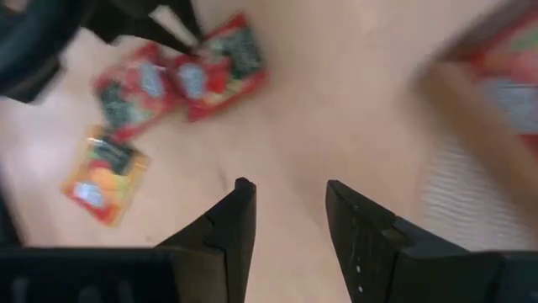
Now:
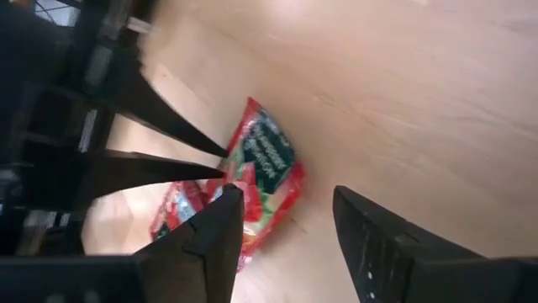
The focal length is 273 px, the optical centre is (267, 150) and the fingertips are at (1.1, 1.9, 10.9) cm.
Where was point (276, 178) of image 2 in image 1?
[247, 72]
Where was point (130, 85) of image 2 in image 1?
out of view
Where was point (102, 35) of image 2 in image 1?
out of view
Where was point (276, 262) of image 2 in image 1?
[221, 127]
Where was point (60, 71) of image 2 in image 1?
out of view
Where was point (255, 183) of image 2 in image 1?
[228, 71]
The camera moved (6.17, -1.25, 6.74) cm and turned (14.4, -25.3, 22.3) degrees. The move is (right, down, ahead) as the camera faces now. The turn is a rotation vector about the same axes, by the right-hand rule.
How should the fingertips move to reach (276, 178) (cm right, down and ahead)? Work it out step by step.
Match in image 1: (247, 72)
Lens distortion: small
Corrected for the turn = (247, 72) rotated by (-14.4, 25.3, -22.3) degrees = (352, 130)
Disparity in x = 352 − 276 = 76 px
Pixels from centre = 352 − 267 = 85 px
Depth = (focal length × move right − pixels from centre × move ahead) / disparity = (273 × 6.17 − 85 × 6.74) / 76 = (1684.41 − 572.9) / 76 = 1111.51 / 76 = 14.6 cm
Right of the camera = (x − centre x) × depth / focal length = (276 − 267) × 14.6 / 273 = 0.5 cm
Down from the camera = (y − centre y) × depth / focal length = (178 − 150) × 14.6 / 273 = 1.5 cm
From the fingertips = (right, down, depth) − fingertips = (0.5, 1.5, 14.6) − (1.1, 1.9, 10.9) = (-0.6, -0.4, 3.7) cm
Between the fingers? no
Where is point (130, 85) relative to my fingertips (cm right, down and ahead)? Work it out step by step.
Match in image 1: out of view, so can't triangulate
Depth by eye ≈ 13.3 cm
Right of the camera = (x − centre x) × depth / focal length = (130 − 267) × 13.3 / 273 = -6.7 cm
Down from the camera = (y − centre y) × depth / focal length = (85 − 150) × 13.3 / 273 = -3.2 cm
From the fingertips = (right, down, depth) − fingertips = (-6.7, -3.2, 13.3) − (1.1, 1.9, 10.9) = (-7.8, -5.1, 2.4) cm
Between the fingers? no
